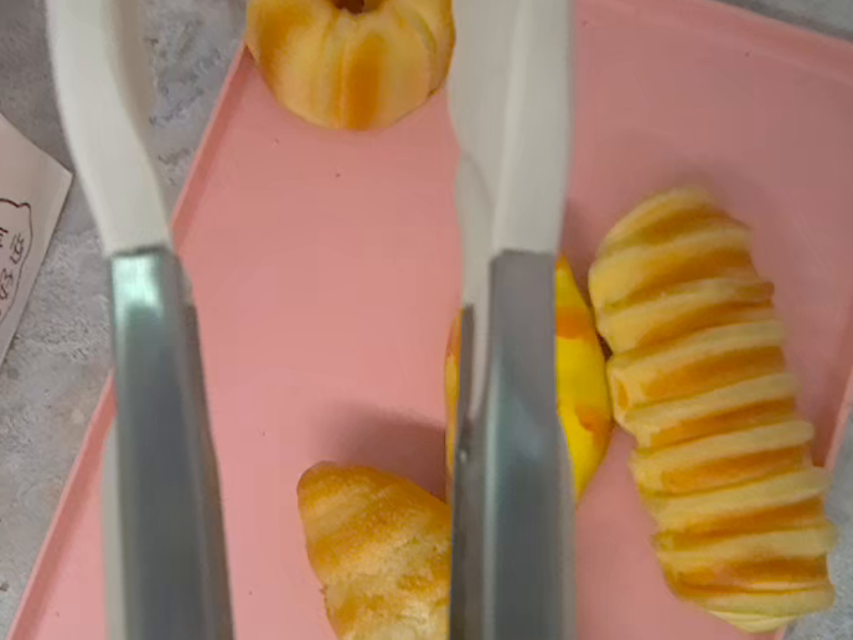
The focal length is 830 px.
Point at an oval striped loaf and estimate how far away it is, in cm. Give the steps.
Position in the image: (707, 398)
Endpoints: (631, 436), (796, 387)
Span in pixels = √((796 - 631)² + (436 - 387)²) = 172 px
Actual span ≈ 5.7 cm
Depth = focal length × actual span / span in pixels = 830 × 5.7 / 172 = 27.5 cm
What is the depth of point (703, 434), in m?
0.28
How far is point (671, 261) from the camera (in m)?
0.29
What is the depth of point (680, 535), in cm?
27.8
